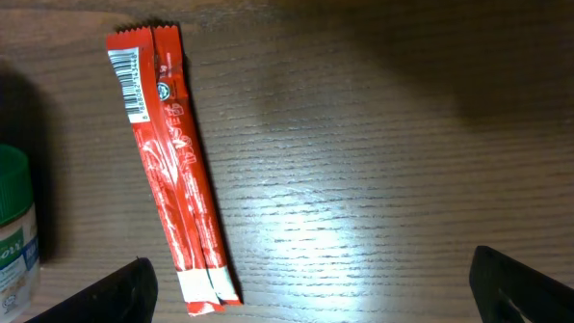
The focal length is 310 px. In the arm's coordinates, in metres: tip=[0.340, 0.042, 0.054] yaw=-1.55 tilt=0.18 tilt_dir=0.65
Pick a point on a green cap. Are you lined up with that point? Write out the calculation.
Green cap: pixel (15, 184)
Spot straight below the gripper: (320, 199)
Gap right in the image ≈ -0.148 m
Gap up in the image ≈ 0.008 m
Image right, in the arm's axes = (cos(yaw), sin(yaw)) = (cos(-1.55), sin(-1.55)) = (0.021, -1.000)
Image up, in the arm's axes = (-sin(yaw), cos(yaw)) = (1.000, 0.021)
Move = gap right × image right + gap up × image up = -0.148 × (0.021, -1.000) + 0.008 × (1.000, 0.021) = (0.005, 0.148) m
New position = tip + move = (0.340, 0.042) + (0.005, 0.148) = (0.345, 0.190) m
Length of the move = √(0.005² + 0.148²) = 0.148 m
Lined up (within 0.02 m)? 0.148 ≥ 0.02, so no
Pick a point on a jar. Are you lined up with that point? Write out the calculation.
Jar: pixel (20, 268)
Spot straight below the gripper: (320, 199)
Gap right in the image ≈ -0.152 m
Gap up in the image ≈ -0.036 m
Image right, in the arm's axes = (cos(yaw), sin(yaw)) = (cos(-1.55), sin(-1.55)) = (0.021, -1.000)
Image up, in the arm's axes = (-sin(yaw), cos(yaw)) = (1.000, 0.021)
Move = gap right × image right + gap up × image up = -0.152 × (0.021, -1.000) + (-0.036) × (1.000, 0.021) = (-0.039, 0.151) m
New position = tip + move = (0.340, 0.042) + (-0.039, 0.151) = (0.301, 0.193) m
Length of the move = √((-0.039)² + 0.151²) = 0.156 m
Lined up (within 0.02 m)? 0.156 ≥ 0.02, so no
